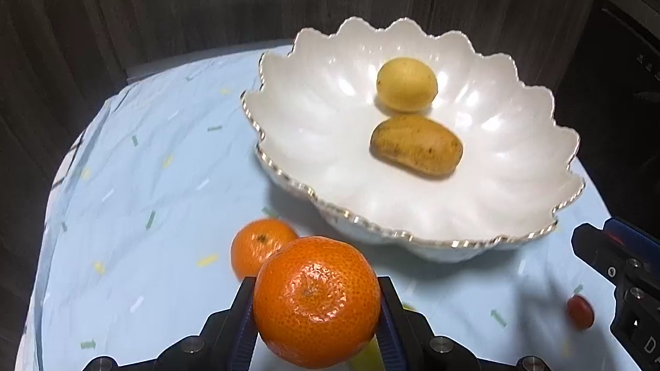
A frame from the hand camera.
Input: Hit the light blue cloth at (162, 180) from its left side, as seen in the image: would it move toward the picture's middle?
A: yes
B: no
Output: A
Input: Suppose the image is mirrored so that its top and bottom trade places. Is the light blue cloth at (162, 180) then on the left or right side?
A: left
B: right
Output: A
